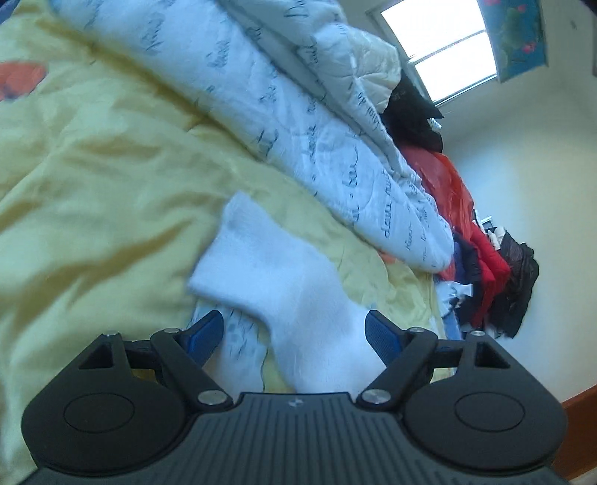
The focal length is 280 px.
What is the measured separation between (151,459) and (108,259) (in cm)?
9.7

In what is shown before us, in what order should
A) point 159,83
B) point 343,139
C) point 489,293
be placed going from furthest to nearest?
1. point 489,293
2. point 343,139
3. point 159,83

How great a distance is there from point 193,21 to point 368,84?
0.41 m

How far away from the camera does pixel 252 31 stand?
0.671 feet

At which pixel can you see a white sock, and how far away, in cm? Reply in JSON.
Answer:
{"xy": [284, 284], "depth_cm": 17.4}

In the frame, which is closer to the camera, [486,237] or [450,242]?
[450,242]

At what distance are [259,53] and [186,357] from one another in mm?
260

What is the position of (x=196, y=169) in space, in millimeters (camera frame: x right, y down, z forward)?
(-62, -51, 168)

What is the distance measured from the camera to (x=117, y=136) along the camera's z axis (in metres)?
0.12

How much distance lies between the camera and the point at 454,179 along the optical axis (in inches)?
32.20

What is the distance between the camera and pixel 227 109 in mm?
198

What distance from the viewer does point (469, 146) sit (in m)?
2.27

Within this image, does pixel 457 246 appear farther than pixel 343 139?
Yes

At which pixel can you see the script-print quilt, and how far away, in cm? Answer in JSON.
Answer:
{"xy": [299, 123], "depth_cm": 26.6}

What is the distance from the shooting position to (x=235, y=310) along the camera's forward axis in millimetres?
160

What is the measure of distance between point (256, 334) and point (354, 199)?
0.686 feet

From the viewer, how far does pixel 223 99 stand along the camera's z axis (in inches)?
7.59

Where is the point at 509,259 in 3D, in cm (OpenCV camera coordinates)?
(141.4, 7.1, 142.7)

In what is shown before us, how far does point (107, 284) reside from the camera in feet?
0.34
